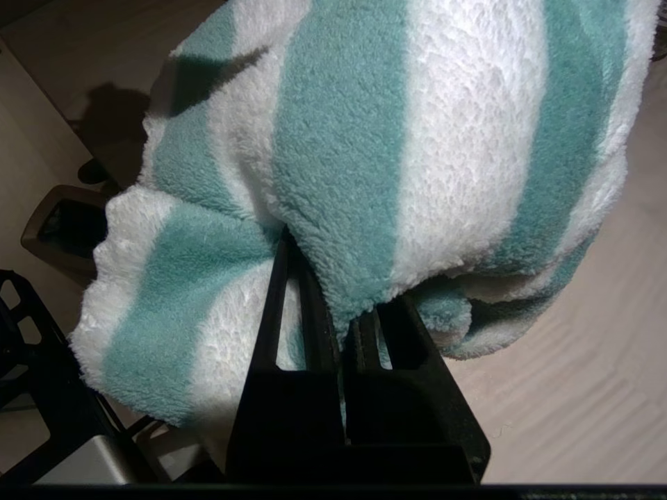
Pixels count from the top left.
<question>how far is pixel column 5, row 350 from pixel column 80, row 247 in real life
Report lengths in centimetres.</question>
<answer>It comes to 60.8cm.</answer>
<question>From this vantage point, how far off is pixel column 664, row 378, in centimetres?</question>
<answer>Depth: 33.9cm.</answer>
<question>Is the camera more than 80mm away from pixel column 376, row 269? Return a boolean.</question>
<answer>True</answer>
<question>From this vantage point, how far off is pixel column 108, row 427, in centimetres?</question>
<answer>Close to 38.8cm.</answer>
